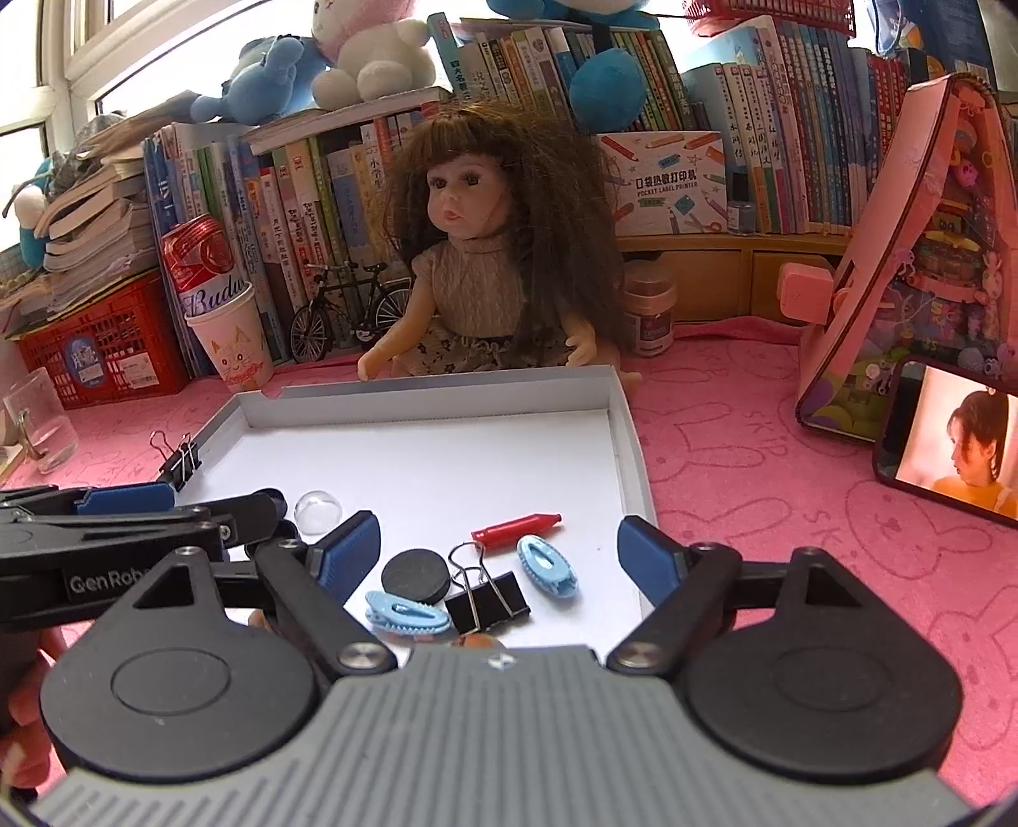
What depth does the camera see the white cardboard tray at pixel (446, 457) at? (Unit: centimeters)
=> 29.6 cm
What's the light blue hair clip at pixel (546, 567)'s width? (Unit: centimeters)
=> 1.7 cm
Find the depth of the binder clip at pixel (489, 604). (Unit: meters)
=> 0.188 m
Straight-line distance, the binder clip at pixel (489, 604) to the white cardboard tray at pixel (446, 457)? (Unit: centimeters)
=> 12.3 cm
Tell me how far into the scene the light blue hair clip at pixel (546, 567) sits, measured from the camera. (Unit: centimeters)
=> 20.6 cm
